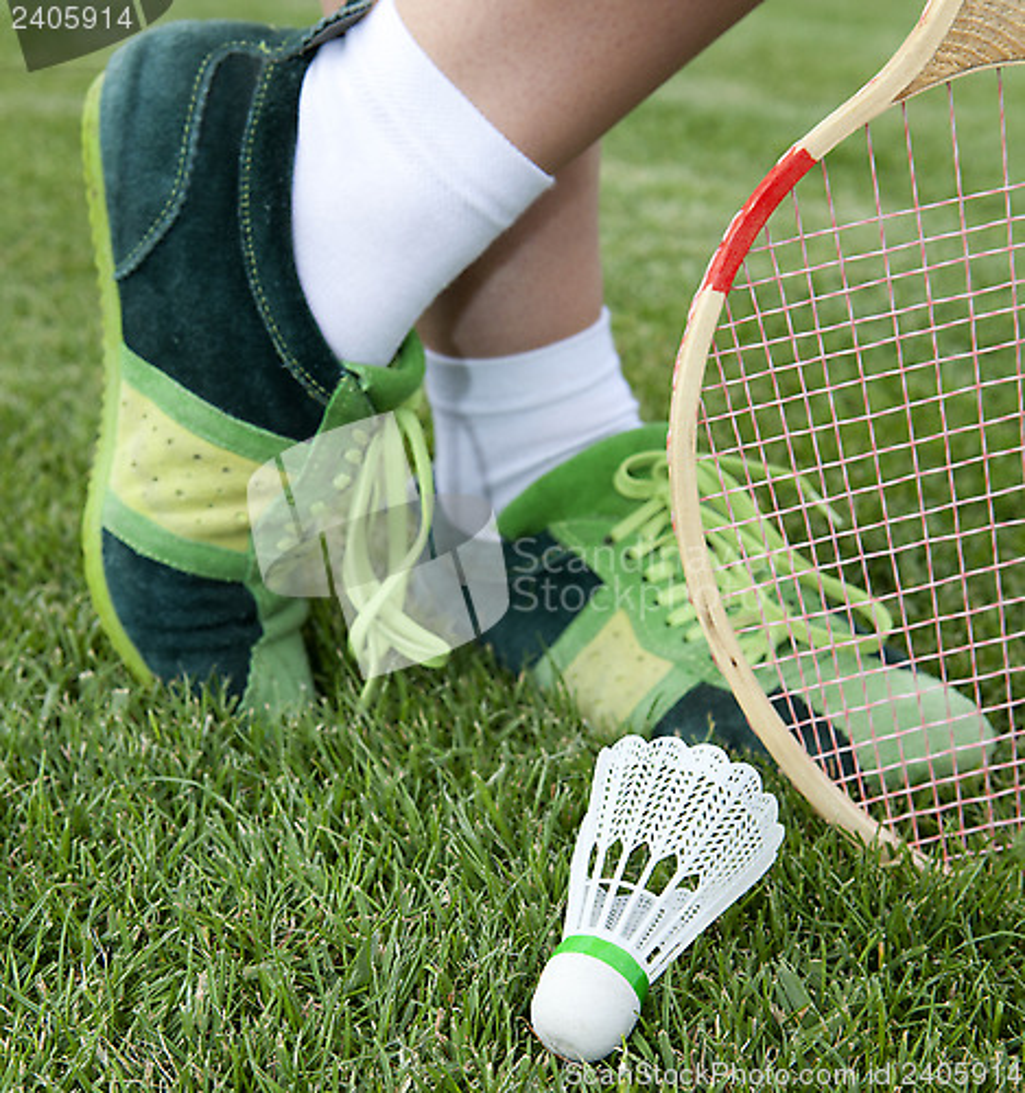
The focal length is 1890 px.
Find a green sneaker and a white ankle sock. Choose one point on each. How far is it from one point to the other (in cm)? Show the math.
Green sneaker: pixel (656, 635), depth ≈ 59.8 cm
White ankle sock: pixel (525, 412), depth ≈ 64.7 cm
Offset in the image plane ≈ 8.5 cm
Depth offset = 64.7 - 59.8 = 4.9 cm
Straight-line distance = sqrt(offset in the image plane^2 + depth offset^2) = sqrt(8.5^2 + 4.9^2) = 9.8 cm
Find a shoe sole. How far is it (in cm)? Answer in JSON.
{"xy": [108, 390], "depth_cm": 59.7}
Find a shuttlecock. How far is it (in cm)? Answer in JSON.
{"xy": [648, 882], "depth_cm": 51.8}
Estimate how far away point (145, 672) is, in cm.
60.1
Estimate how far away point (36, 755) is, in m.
0.570
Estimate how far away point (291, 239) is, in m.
0.558
